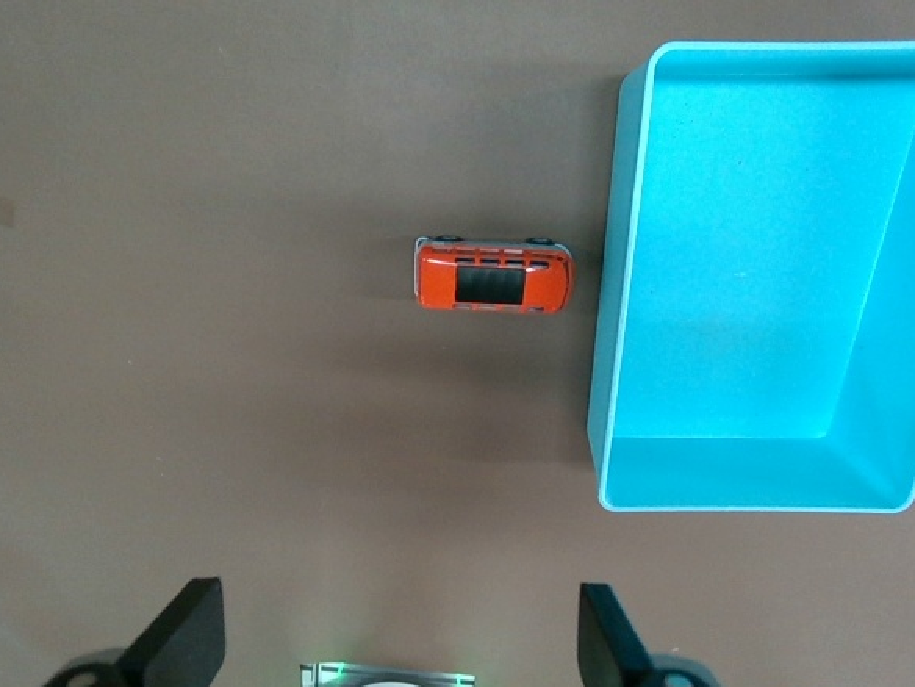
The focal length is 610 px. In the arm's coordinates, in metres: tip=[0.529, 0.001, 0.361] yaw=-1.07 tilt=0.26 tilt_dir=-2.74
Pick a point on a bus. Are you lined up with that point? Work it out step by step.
Bus: at (491, 277)
Where the gripper would land: (437, 304)
Gap right in the picture: about 0.040 m
Gap up in the picture: about 0.020 m
Picture right, in the arm's axes = (cos(yaw), sin(yaw)) = (cos(-1.07), sin(-1.07)) = (0.480, -0.877)
Picture up, in the arm's axes = (-sin(yaw), cos(yaw)) = (0.877, 0.480)
Move = gap right * picture right + gap up * picture up = 0.040 * (0.480, -0.877) + 0.020 * (0.877, 0.480) = (0.037, -0.025) m
Goal = tip + move = (0.529, 0.001) + (0.037, -0.025) = (0.566, -0.024) m
Length of the move = sqrt(0.037^2 + (-0.025)^2) = 0.045 m
Lined up (within 0.02 m)? 0.045 >= 0.02, so no
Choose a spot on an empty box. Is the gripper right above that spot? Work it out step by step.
Empty box: at (757, 266)
Where the gripper would land: (437, 304)
Gap right in the picture: about 0.259 m
Gap up in the picture: about 0.017 m
Picture right, in the arm's axes = (cos(yaw), sin(yaw)) = (cos(-1.07), sin(-1.07)) = (0.480, -0.877)
Picture up, in the arm's axes = (-sin(yaw), cos(yaw)) = (0.877, 0.480)
Move = gap right * picture right + gap up * picture up = 0.259 * (0.480, -0.877) + 0.017 * (0.877, 0.480) = (0.139, -0.219) m
Goal = tip + move = (0.529, 0.001) + (0.139, -0.219) = (0.668, -0.218) m
Length of the move = sqrt(0.139^2 + (-0.219)^2) = 0.259 m
Lined up (within 0.02 m)? 0.259 >= 0.02, so no
